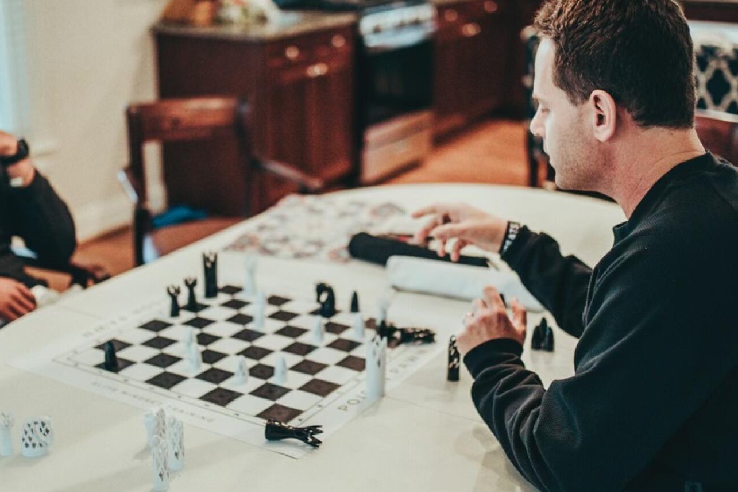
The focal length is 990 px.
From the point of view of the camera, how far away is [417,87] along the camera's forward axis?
5684 millimetres

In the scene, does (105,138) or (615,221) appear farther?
(105,138)

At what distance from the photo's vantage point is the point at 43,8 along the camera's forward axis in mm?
4050

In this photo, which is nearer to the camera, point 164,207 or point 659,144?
point 659,144

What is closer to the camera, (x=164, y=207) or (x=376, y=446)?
(x=376, y=446)

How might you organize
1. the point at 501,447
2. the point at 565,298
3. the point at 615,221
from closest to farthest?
the point at 501,447 → the point at 565,298 → the point at 615,221

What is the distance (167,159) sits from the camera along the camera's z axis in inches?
187

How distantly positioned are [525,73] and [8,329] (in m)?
2.98

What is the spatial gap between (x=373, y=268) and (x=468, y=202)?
47cm

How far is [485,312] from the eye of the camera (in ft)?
5.10

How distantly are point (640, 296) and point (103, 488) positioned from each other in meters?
0.76

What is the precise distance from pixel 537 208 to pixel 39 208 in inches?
49.2

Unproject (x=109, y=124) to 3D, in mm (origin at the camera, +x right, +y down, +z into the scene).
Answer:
(-1187, -555, 4502)

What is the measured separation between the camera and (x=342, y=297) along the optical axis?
6.71 feet

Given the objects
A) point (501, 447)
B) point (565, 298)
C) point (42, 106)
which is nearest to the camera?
point (501, 447)

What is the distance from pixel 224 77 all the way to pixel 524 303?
2802mm

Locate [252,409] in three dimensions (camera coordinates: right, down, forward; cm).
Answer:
(-18, 26, 157)

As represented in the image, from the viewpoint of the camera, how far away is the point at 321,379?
1.68 meters

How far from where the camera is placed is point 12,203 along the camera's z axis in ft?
8.01

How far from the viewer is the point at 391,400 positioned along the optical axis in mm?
1608

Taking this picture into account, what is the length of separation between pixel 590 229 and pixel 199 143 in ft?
8.50

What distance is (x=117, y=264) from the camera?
4112 millimetres

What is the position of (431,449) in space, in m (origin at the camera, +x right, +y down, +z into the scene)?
(0.09, 0.30, 1.46)
